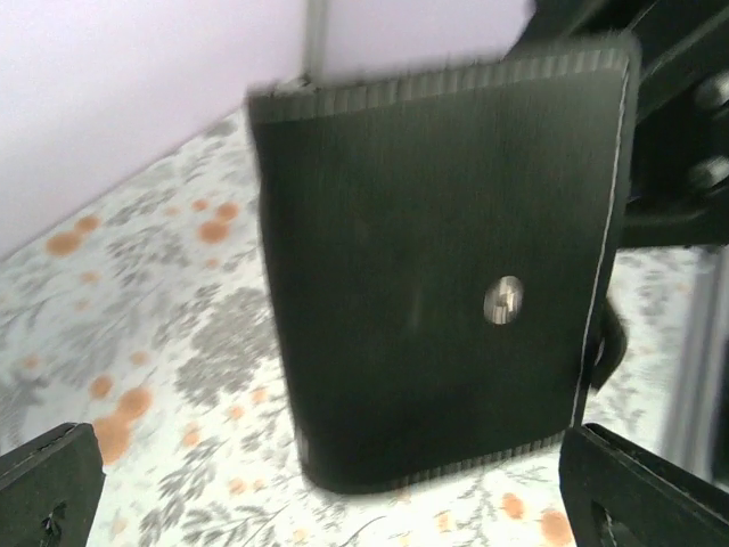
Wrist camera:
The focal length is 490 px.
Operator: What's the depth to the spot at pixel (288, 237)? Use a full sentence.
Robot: The spot at pixel (288, 237) appears at a camera distance of 99 mm.
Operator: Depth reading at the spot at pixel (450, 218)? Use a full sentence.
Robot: The spot at pixel (450, 218) has a depth from the camera of 101 mm.
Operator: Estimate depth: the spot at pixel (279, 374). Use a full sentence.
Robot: In camera coordinates, the spot at pixel (279, 374) has a depth of 502 mm.
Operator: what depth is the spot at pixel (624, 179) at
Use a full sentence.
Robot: The spot at pixel (624, 179) has a depth from the camera of 107 mm.
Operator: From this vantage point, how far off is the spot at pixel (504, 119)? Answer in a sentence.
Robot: The camera's distance to the spot at pixel (504, 119) comes out to 95 mm.
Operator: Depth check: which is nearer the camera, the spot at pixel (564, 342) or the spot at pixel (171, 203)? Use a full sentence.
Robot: Of the two, the spot at pixel (564, 342) and the spot at pixel (171, 203), the one nearest the camera is the spot at pixel (564, 342).
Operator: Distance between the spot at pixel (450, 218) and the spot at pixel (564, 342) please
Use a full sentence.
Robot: Taking depth into account, the spot at pixel (450, 218) and the spot at pixel (564, 342) are 45 mm apart.
